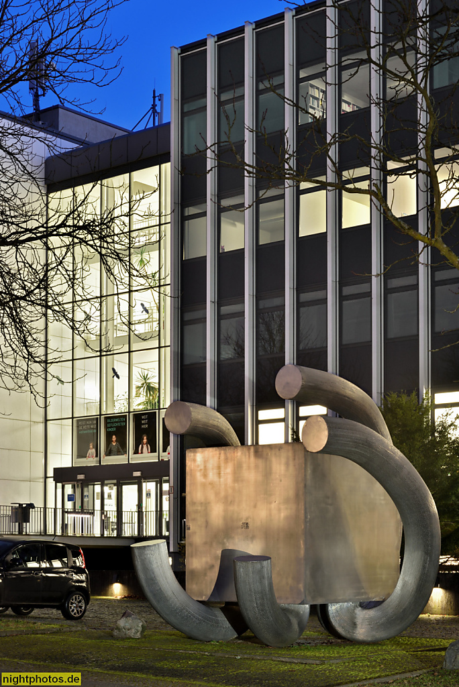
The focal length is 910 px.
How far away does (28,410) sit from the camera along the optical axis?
4106 centimetres

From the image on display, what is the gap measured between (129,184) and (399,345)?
14928 mm

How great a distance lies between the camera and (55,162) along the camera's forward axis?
40.3 m

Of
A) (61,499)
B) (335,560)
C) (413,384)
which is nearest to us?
(335,560)

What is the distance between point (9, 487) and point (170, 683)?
31.1 m

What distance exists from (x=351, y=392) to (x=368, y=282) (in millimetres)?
16904

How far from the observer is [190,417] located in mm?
11875

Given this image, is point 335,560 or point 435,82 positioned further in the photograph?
point 435,82

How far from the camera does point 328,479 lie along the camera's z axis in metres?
11.4

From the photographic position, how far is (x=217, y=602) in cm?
1177

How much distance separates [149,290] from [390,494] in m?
27.8

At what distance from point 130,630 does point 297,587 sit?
5330mm

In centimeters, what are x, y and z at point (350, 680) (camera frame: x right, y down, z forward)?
(136, 378, 1020)

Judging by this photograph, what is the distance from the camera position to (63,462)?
4047 centimetres

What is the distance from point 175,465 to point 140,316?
8.77 meters

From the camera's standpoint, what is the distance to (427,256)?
86.9 ft

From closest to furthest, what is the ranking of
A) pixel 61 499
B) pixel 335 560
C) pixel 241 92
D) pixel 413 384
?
pixel 335 560 < pixel 413 384 < pixel 241 92 < pixel 61 499

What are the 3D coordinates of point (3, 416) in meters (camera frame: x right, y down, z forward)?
(-9.94, 3.20, 39.97)

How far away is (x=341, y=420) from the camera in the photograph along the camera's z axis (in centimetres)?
1062

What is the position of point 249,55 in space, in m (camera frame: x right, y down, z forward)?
(0.69, -10.03, 31.69)

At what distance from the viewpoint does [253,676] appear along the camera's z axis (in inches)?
419

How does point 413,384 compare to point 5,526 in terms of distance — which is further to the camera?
point 5,526
